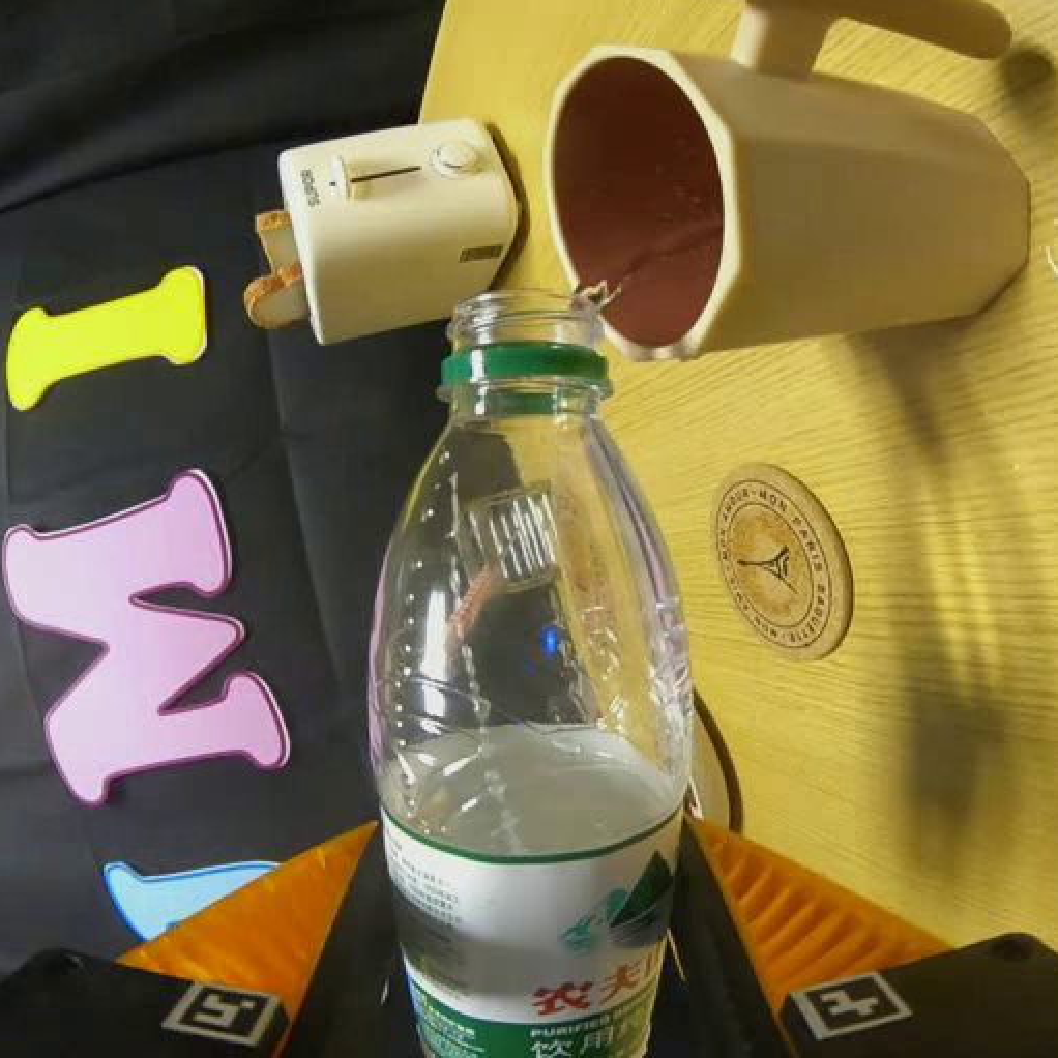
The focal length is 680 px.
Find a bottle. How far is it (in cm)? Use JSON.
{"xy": [529, 649], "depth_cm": 10.2}
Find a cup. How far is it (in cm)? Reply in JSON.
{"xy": [785, 203], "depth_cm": 9.0}
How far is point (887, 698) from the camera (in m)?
0.231
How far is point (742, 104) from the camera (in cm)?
7.9
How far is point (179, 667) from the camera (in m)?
0.607
